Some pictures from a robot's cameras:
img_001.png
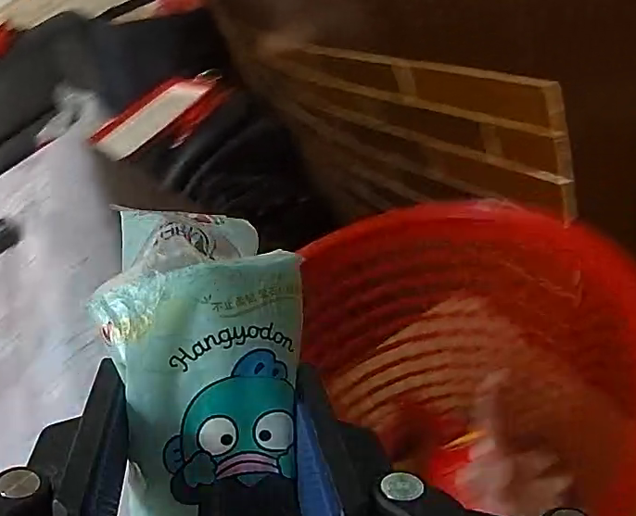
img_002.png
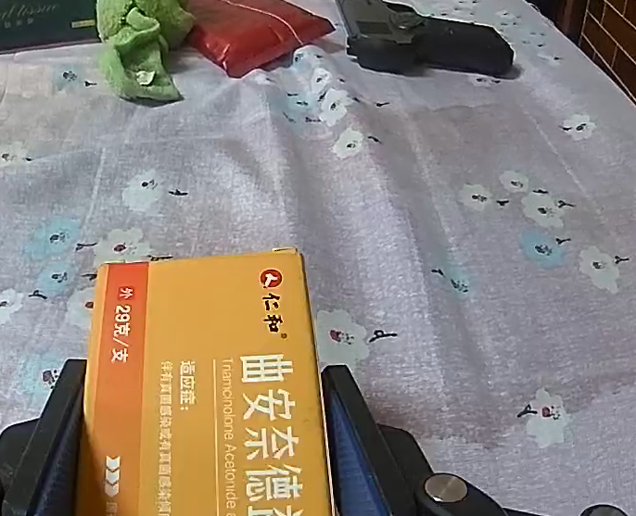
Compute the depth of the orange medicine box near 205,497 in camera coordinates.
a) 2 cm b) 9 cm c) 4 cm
b) 9 cm
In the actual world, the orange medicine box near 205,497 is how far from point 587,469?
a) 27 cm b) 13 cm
b) 13 cm
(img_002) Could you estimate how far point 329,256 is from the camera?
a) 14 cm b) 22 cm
b) 22 cm
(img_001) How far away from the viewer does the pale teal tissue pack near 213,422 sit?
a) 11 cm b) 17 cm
a) 11 cm
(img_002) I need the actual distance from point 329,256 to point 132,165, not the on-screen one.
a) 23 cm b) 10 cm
b) 10 cm
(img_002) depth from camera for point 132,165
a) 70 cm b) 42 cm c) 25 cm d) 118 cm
c) 25 cm
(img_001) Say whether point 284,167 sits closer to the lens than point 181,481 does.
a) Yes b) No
b) No
